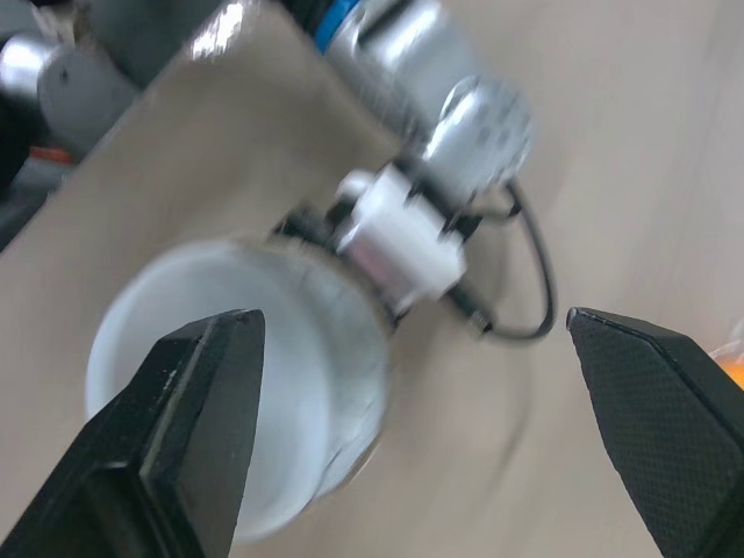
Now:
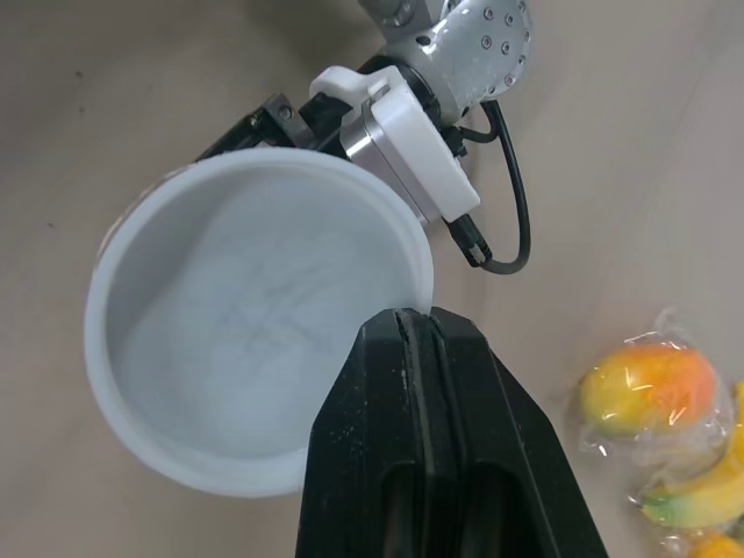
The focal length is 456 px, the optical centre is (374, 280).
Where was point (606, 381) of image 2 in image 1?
hidden
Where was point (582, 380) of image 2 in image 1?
hidden
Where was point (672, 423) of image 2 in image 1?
out of view
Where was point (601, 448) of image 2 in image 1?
hidden
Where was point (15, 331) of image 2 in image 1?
hidden
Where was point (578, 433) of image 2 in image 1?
hidden
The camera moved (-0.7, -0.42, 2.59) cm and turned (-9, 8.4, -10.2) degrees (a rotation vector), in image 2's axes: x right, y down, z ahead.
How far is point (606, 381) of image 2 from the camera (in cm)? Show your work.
In image 1: hidden, so can't triangulate
Depth: about 31.1 cm
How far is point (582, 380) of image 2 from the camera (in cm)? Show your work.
In image 1: hidden, so can't triangulate
Depth: about 33.5 cm
